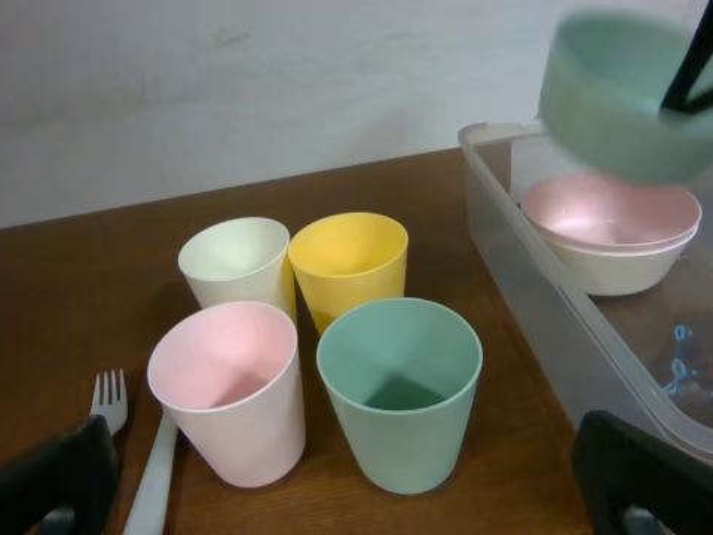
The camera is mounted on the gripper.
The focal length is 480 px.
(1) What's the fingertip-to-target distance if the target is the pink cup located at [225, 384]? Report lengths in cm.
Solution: Distance is 20.9 cm.
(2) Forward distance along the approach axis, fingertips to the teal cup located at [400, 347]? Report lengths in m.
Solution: 0.151 m or so.
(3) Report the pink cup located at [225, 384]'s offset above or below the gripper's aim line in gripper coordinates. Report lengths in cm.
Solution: The up/down move of the end effector in its own frame that lines it up with the pink cup located at [225, 384] is 11.6 cm down.
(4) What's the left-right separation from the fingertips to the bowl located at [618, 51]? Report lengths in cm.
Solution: That's 16.7 cm to the right.
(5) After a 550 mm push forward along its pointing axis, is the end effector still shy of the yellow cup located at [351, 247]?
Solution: No.
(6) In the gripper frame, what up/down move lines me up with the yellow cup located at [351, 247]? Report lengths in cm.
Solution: The gripper should go 6.6 cm down.
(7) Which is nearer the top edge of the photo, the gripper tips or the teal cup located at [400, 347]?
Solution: The teal cup located at [400, 347] is closer to the top edge than the gripper tips.
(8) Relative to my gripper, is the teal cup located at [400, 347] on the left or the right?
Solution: For the teal cup located at [400, 347], it's right.
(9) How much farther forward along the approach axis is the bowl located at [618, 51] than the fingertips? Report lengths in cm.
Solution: About 25.6 cm along the axis.
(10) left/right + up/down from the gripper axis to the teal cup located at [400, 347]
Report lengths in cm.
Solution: It's 2.8 cm to the right and 8.5 cm down.
